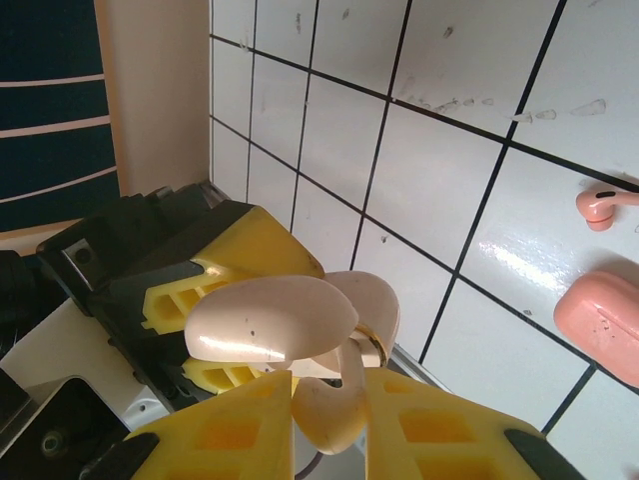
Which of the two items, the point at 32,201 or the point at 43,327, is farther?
the point at 32,201

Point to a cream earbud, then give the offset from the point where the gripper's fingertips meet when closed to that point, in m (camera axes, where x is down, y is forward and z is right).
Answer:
[333, 415], offset (0.002, -0.009, 0.001)

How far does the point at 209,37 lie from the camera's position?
495 millimetres

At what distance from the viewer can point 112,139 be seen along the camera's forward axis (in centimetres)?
55.1

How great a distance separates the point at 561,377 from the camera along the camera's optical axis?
0.813ft

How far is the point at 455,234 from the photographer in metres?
0.284

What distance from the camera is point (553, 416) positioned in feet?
0.848

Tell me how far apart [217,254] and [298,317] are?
0.046 m

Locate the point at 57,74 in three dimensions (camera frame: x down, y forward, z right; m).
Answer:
(-0.208, 0.479, -0.321)

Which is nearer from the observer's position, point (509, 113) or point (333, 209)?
point (509, 113)

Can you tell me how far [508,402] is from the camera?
0.928 feet

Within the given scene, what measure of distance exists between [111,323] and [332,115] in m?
0.265

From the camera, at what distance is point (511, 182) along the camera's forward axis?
243 mm

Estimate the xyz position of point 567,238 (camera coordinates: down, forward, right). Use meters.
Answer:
(-0.003, 0.225, 0.143)

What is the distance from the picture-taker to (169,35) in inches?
20.73

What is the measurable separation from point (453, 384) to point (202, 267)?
266mm

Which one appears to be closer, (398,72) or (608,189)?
(608,189)

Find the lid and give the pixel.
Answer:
[271,320]

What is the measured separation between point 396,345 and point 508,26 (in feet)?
0.852

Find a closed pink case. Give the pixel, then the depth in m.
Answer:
[604, 320], 0.202 m
